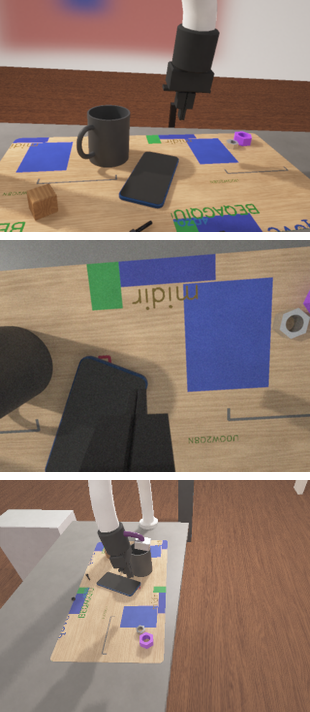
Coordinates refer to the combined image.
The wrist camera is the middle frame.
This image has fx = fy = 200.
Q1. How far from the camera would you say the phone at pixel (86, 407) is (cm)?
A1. ~21.7 cm

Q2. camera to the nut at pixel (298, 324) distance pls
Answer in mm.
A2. ~198 mm

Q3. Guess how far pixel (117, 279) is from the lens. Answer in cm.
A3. ~19.9 cm

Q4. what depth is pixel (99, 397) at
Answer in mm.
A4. ~215 mm

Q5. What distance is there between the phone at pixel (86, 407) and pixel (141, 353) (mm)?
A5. ~84 mm

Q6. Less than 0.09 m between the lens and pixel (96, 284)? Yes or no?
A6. No

